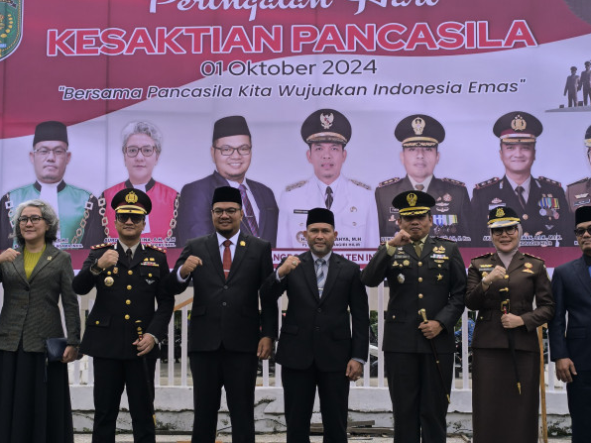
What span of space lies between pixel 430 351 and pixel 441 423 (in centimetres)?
44

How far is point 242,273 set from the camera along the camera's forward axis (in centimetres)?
475

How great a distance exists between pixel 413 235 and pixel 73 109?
5.98m

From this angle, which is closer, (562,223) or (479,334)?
(479,334)

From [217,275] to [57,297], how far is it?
1.00 meters

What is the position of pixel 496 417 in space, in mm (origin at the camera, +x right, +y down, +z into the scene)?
(1184, 1159, 4571)

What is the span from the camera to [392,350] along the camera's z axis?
184 inches

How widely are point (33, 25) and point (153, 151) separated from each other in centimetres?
224

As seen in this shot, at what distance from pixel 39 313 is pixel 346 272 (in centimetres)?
189

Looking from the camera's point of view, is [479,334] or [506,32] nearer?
[479,334]

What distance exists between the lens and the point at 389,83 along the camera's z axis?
367 inches

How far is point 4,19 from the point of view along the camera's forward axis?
31.5 feet

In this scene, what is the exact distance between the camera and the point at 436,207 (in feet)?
30.2

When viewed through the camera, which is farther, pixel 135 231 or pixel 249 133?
pixel 249 133

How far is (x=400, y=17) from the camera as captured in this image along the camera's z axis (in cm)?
940

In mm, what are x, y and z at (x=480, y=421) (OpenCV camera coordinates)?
(1103, 1196, 4623)

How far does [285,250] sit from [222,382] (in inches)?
175

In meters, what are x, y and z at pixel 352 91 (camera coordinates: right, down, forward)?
(0.68, -1.56, 9.31)

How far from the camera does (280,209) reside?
361 inches

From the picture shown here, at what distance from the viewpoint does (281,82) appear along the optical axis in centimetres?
938

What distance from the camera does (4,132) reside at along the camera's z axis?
941 centimetres
